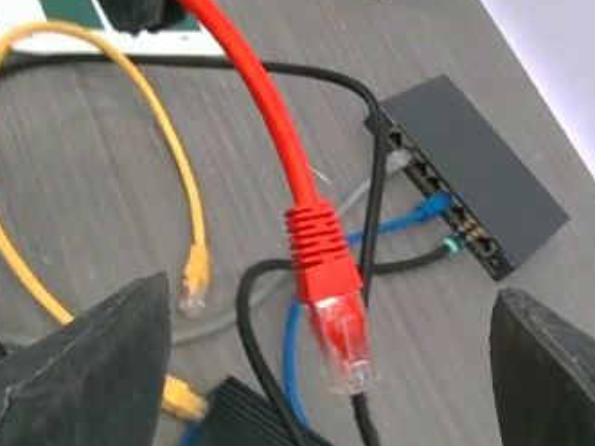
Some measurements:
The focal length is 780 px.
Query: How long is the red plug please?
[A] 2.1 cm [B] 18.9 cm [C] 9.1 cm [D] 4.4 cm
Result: [D] 4.4 cm
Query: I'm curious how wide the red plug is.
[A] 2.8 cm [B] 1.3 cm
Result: [B] 1.3 cm
